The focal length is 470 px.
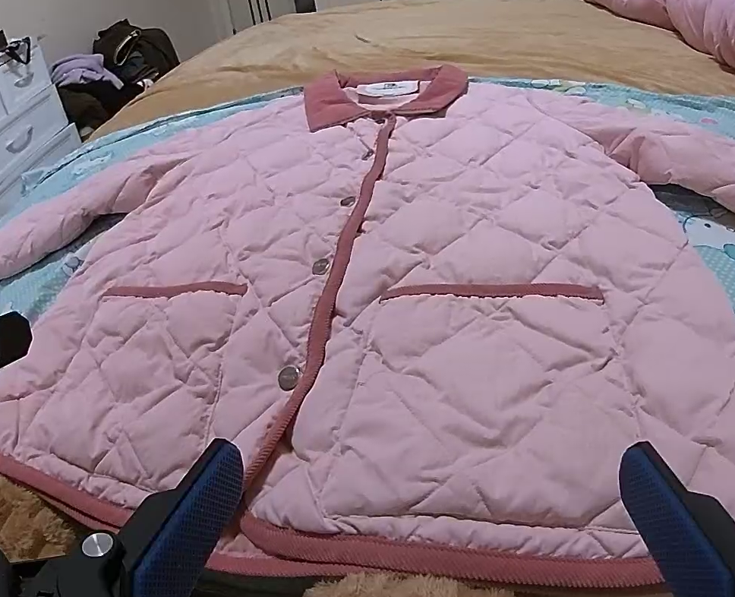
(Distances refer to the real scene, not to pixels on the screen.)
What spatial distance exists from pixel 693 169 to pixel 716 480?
12.24 inches

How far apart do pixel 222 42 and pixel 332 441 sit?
5.343ft

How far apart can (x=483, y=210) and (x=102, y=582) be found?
34.9cm

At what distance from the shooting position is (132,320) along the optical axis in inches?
12.77

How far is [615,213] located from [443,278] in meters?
0.152

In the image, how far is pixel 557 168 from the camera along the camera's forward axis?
0.385 meters

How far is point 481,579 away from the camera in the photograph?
0.149 meters

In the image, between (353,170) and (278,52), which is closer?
(353,170)

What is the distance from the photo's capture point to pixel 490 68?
2.316ft

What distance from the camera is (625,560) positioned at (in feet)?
0.464

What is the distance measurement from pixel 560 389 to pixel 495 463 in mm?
55

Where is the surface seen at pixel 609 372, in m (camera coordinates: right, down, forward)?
(0.122, 0.037, 0.211)

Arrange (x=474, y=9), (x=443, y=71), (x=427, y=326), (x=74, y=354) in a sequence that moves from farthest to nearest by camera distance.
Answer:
1. (x=474, y=9)
2. (x=443, y=71)
3. (x=74, y=354)
4. (x=427, y=326)

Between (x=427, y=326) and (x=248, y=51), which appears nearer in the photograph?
(x=427, y=326)

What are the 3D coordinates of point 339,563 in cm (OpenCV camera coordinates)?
(-1.5, 10.8, 16.9)

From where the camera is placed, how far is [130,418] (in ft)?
0.853

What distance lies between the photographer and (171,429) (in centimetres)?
25.2

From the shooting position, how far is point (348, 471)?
7.69 inches

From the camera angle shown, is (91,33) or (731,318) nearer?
(731,318)

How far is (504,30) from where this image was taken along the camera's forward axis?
96.1 cm

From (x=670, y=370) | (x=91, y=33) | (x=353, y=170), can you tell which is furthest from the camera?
(x=91, y=33)

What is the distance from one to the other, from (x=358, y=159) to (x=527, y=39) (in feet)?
2.241

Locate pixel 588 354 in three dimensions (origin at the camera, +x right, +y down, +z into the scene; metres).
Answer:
(0.116, 0.029, 0.225)
